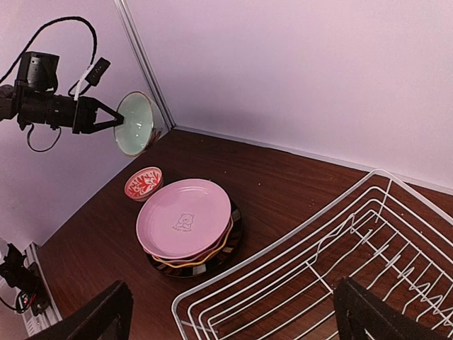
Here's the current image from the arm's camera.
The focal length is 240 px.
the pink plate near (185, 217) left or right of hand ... left
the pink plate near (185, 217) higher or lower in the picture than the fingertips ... higher
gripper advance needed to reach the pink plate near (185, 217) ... 339 mm
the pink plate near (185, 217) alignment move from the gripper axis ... left 95 mm / down 200 mm
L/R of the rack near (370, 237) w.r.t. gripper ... right
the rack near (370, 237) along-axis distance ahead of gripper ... 242 mm
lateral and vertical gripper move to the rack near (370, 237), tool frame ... right 264 mm / down 189 mm
